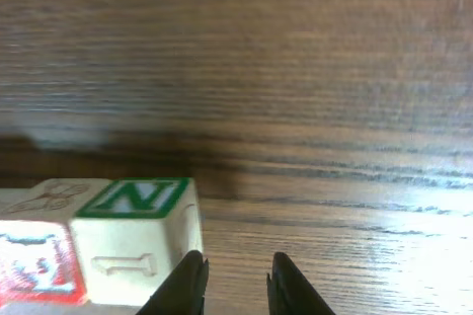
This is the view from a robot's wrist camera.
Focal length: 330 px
[request] From the camera's view, can you rule out the green-edged block seen at x=138, y=198 being to the left of the brown drawing seen at x=54, y=200?
[reply] yes
[request] To approach the brown drawing seen at x=54, y=200 from its side facing away from the gripper, should you come in from the left or right, in the camera's view?
[reply] left
[request] After a quarter turn to the left, which edge would the light-wood block seen at x=135, y=228 be closer to, the bottom or top?
[reply] bottom
